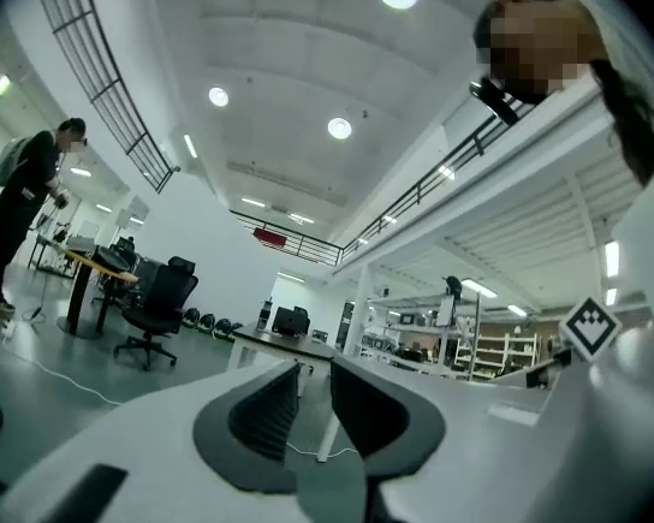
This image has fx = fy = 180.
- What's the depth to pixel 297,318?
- about 1.63 metres
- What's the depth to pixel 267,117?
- about 4.31 metres
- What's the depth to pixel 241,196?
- about 8.06 metres
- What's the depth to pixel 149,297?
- about 1.42 metres
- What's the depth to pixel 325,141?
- about 4.83 metres
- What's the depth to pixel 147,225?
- about 3.19 metres
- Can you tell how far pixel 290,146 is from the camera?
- about 5.18 metres
